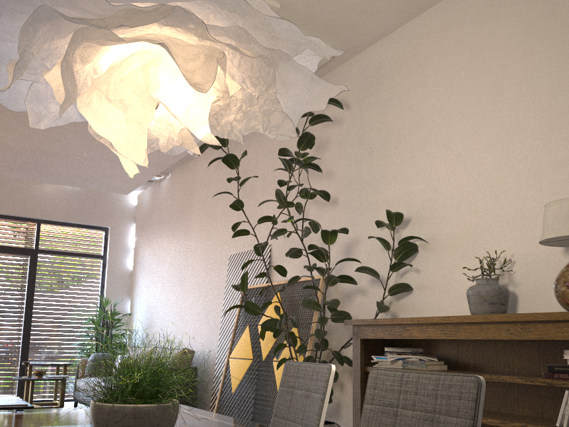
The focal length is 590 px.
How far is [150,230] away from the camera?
31.2ft

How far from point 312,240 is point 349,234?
55cm

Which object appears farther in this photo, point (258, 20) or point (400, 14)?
point (400, 14)

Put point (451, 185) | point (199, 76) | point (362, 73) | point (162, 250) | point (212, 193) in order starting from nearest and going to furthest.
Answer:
1. point (199, 76)
2. point (451, 185)
3. point (362, 73)
4. point (212, 193)
5. point (162, 250)

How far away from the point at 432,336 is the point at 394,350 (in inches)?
24.4

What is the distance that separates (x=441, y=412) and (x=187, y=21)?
1.19 metres

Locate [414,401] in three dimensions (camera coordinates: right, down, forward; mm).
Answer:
(361, 525, 1620)

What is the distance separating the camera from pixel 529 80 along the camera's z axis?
147 inches

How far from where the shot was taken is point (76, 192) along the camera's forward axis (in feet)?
32.1

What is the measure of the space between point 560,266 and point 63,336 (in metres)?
8.15

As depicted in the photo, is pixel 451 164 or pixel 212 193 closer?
pixel 451 164

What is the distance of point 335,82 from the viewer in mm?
5551

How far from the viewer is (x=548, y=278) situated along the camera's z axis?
135 inches

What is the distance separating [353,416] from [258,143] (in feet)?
11.6

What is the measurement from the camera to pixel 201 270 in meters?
7.60

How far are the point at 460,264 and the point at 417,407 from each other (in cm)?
252

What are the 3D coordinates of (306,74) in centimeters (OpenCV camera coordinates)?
(6, -40, 172)

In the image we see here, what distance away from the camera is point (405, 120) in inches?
183

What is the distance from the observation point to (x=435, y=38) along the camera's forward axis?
14.8 ft

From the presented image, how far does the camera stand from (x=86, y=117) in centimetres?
157

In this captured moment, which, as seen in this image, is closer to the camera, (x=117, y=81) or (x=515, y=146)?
(x=117, y=81)

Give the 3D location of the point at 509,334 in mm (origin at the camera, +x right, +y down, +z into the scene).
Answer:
(1190, 641, 3097)

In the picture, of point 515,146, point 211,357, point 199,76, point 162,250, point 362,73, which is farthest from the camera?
point 162,250
